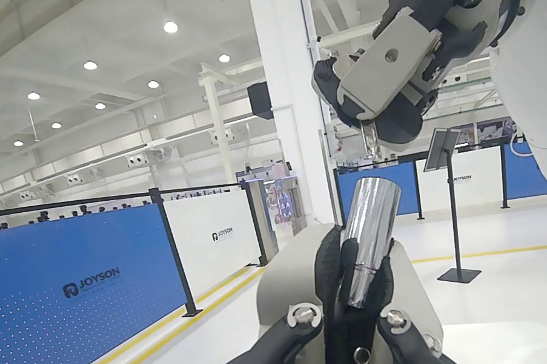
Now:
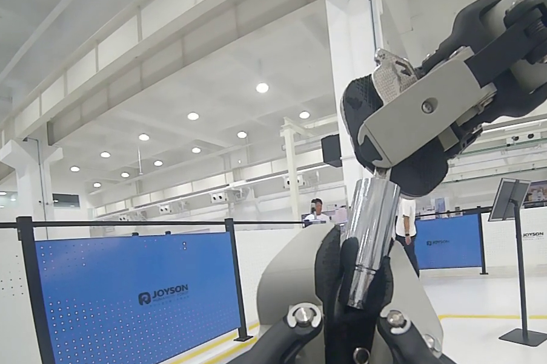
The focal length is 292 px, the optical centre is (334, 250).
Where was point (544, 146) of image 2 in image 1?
[469, 88]
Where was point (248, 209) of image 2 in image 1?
[174, 171]
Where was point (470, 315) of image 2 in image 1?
[412, 260]
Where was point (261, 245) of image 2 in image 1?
[197, 214]
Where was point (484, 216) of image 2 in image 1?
[418, 163]
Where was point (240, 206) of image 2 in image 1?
[164, 168]
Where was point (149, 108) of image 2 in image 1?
[34, 60]
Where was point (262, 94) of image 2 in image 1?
[171, 35]
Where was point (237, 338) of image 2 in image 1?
[185, 314]
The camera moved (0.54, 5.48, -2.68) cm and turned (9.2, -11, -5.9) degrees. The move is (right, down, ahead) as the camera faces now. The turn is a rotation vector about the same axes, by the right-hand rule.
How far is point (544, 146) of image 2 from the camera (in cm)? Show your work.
Match in image 1: (469, 88)
Lens distortion: too large to triangulate
Depth by eye ≈ 547.7 cm
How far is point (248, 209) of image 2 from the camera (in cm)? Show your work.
Match in image 1: (174, 171)
Lens distortion: small
With the camera's turn undone = (174, 171) rotated by (-9.2, 11, 5.9) degrees = (250, 212)
Shift in y = 212 - 209 = 3 px, too small to triangulate
Depth by eye ≈ 598.7 cm
